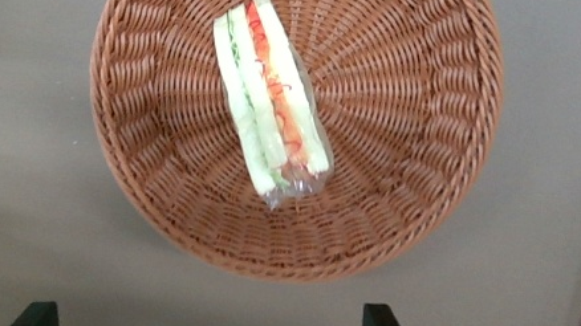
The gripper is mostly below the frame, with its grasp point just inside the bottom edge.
Before approaching the round reddish-brown wicker basket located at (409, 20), the arm must first move 131mm to the right and 108mm up.
The hand-frame displacement from the fingertips to the sandwich is 23mm to the right, 44mm up and 163mm forward.
Measured from the camera, the round reddish-brown wicker basket is 387mm away.
